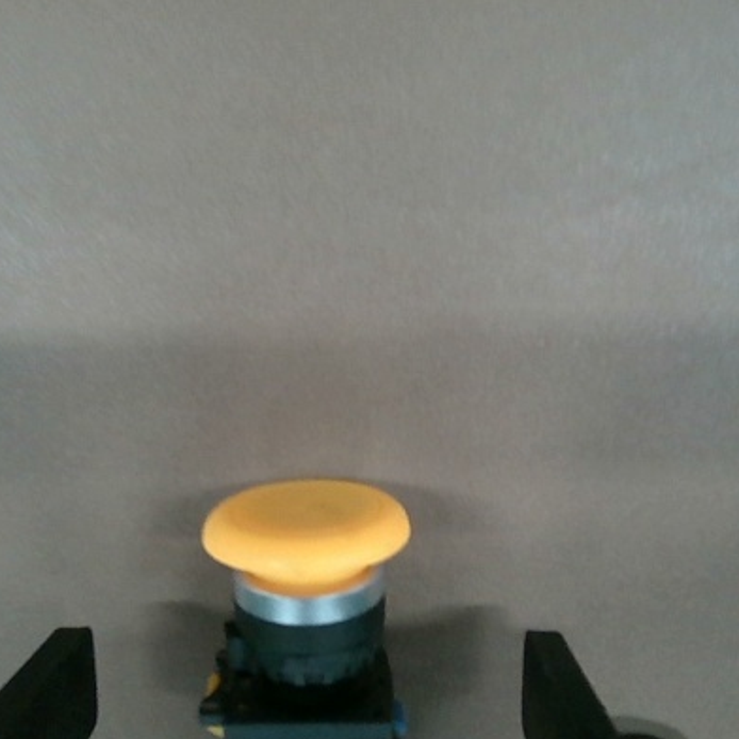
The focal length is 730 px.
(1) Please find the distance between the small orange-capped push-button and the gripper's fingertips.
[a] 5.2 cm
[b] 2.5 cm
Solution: [a] 5.2 cm
